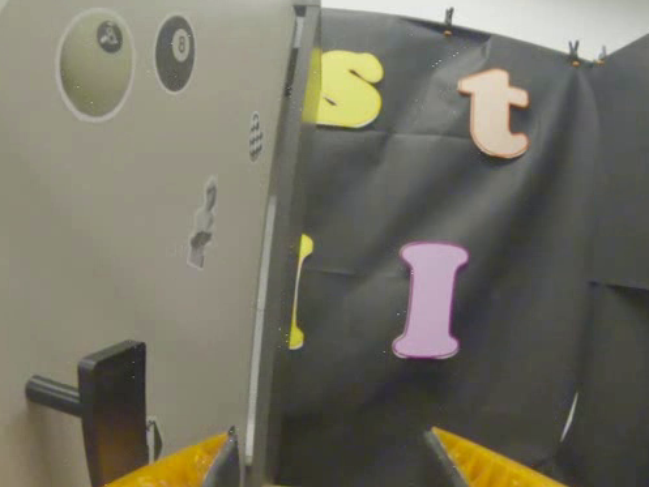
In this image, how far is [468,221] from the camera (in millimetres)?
999

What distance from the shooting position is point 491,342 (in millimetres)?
971

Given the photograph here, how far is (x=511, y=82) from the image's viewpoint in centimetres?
102.0

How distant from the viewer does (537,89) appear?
101.6 cm

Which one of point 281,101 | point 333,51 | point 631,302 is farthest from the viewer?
point 333,51

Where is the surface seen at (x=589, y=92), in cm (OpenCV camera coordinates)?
(76.3, -52.6, 99.7)

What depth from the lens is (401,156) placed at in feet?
3.341

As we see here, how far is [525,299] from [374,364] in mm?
422

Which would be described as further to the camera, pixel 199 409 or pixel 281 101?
pixel 281 101

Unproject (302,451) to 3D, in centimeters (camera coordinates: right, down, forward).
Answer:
(-5.4, 59.6, 95.8)

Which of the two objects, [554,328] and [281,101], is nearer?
[281,101]

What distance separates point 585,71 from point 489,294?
0.836m

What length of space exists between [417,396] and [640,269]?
64.6cm

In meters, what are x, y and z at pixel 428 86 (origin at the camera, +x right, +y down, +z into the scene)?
(0.271, -0.473, 1.028)

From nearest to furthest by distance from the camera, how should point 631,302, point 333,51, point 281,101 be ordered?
point 281,101
point 631,302
point 333,51

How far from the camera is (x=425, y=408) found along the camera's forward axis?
96.3 cm

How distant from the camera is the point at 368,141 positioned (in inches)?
40.30

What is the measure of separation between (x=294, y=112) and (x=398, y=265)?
62.7 centimetres

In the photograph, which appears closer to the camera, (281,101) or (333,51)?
(281,101)

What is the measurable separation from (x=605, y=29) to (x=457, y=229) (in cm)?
101.9

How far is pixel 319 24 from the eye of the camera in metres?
0.470

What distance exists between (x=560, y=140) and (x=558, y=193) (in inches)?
6.94

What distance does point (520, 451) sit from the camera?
942 millimetres
